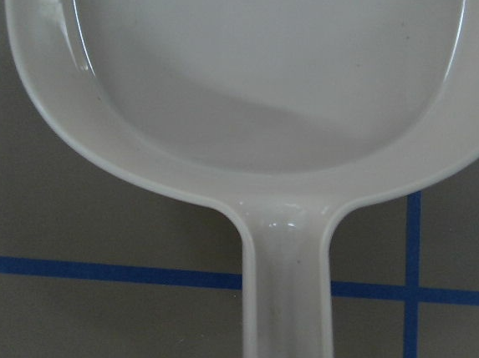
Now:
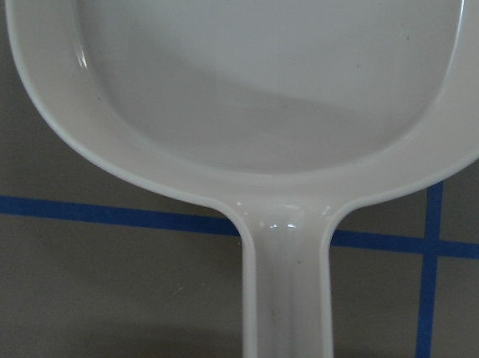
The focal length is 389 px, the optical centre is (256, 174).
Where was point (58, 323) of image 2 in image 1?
out of view
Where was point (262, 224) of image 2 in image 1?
moved
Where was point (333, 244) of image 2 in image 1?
hidden
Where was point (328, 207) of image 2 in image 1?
moved
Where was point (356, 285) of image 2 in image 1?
[343, 333]
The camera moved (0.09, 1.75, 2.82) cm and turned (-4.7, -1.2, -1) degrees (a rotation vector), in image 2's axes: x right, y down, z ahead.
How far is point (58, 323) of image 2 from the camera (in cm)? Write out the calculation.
Same point in image 1: out of view, so can't triangulate
Depth ≈ 21.5 cm
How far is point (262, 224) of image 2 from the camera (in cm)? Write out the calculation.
Same point in image 1: it moved, so can't triangulate
Depth ≈ 14.5 cm
